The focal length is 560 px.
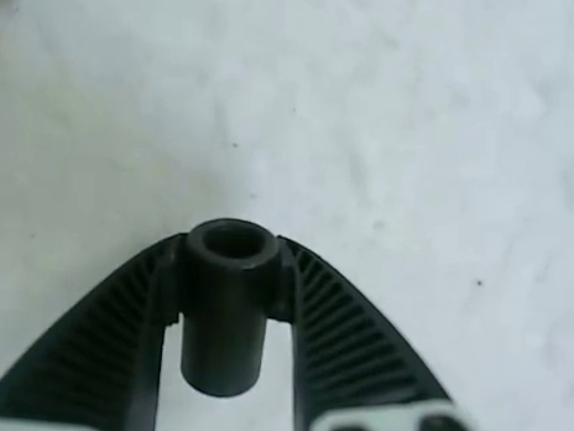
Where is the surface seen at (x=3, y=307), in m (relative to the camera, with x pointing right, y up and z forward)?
(-0.077, -0.025, 0.150)

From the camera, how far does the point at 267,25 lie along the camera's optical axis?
0.15 meters

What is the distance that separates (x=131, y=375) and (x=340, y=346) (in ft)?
0.12

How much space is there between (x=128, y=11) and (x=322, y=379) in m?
0.11

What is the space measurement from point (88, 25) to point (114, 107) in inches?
0.88

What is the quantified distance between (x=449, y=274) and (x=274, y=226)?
0.06 meters

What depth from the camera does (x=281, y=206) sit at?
16.0 centimetres

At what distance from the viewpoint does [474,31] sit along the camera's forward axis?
0.530 ft

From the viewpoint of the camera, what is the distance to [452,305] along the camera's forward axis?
17.4 centimetres

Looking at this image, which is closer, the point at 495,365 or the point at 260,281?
the point at 260,281

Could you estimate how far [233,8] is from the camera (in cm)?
15.1

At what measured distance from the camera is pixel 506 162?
0.17 m

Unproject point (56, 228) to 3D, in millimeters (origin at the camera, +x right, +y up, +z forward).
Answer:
(-63, -4, 149)

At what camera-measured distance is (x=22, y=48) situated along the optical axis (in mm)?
140

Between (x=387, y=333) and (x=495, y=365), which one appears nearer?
(x=387, y=333)

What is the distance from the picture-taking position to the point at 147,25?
147 mm

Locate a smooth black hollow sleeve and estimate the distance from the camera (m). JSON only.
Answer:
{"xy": [225, 326], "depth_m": 0.122}
